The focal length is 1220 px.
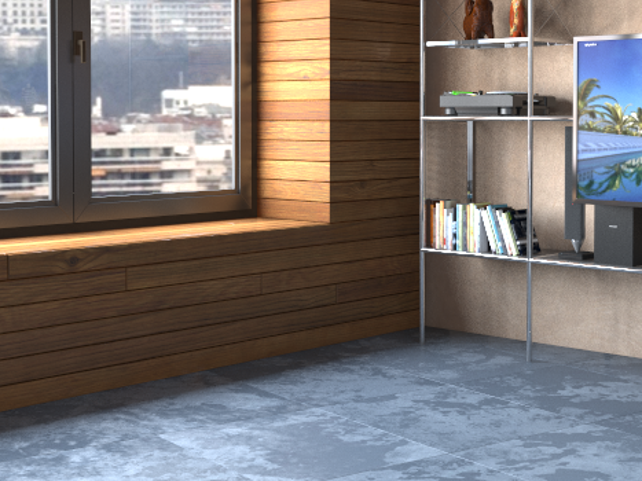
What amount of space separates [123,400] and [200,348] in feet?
1.75

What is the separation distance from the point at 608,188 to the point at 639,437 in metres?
1.08

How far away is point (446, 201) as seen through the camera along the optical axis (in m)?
5.27

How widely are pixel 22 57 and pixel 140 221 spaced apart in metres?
0.86

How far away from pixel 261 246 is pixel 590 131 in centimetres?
141

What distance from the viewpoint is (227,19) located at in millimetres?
5411

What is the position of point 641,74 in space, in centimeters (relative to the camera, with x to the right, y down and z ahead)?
(117, -60, 438)

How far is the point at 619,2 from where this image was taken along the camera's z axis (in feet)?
16.2

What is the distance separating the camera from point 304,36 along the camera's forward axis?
5.32m

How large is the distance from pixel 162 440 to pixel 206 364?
1.04 metres

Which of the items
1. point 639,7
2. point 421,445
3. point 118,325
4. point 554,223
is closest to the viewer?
point 421,445

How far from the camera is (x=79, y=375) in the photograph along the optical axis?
442cm

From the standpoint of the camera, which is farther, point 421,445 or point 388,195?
point 388,195

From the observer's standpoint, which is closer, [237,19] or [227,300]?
[227,300]

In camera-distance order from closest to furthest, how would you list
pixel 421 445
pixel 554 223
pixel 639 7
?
pixel 421 445 < pixel 639 7 < pixel 554 223

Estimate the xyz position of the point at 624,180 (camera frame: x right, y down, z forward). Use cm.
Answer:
(112, -22, 446)

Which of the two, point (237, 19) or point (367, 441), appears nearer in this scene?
point (367, 441)

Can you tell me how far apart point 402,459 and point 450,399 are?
78 cm

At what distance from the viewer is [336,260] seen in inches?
210

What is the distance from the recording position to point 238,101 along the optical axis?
5478mm

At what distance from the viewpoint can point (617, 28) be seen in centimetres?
497

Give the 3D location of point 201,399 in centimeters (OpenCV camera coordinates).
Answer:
(-42, 56, 436)

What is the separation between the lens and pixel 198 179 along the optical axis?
536cm
